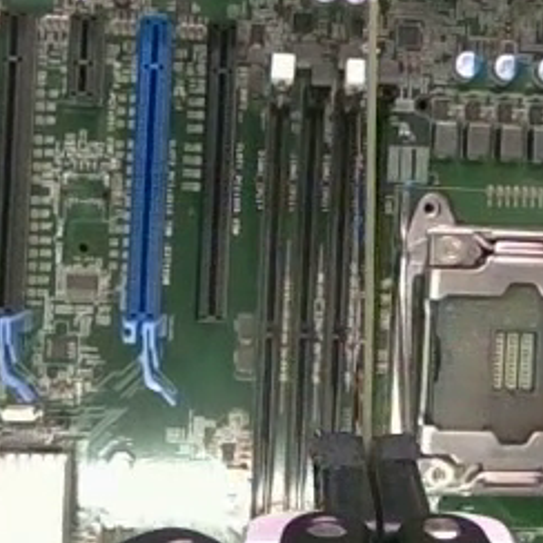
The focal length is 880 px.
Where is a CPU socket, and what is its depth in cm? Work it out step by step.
Position in the image: (517, 392)
Edge pixels: (514, 492), (523, 230)
Apparent size = √((523 - 514)² + (492 - 230)²) = 262 px
Actual size ≈ 8.3 cm
Distance from the camera = focal length × actual size / apparent size = 880 × 8.3 / 262 = 27.9 cm
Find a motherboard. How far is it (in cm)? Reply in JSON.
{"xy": [165, 185], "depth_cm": 27.0}
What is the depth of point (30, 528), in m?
0.260
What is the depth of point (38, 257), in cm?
26.7
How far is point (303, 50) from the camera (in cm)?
27.2
